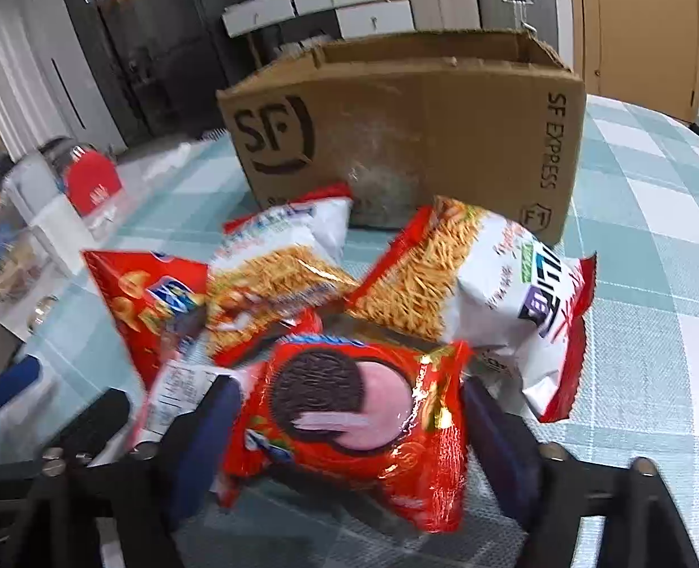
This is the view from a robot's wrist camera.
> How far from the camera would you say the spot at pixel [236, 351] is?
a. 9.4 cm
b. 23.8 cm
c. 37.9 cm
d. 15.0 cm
d. 15.0 cm
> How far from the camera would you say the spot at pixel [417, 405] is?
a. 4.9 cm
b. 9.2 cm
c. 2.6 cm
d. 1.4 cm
b. 9.2 cm
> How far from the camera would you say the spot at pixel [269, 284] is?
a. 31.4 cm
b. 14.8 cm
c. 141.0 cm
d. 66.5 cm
b. 14.8 cm
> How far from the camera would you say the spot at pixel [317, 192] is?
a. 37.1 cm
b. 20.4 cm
b. 20.4 cm
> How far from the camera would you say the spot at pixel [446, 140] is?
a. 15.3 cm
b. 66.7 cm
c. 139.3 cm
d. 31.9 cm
a. 15.3 cm
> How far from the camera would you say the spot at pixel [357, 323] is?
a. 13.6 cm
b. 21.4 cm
a. 13.6 cm
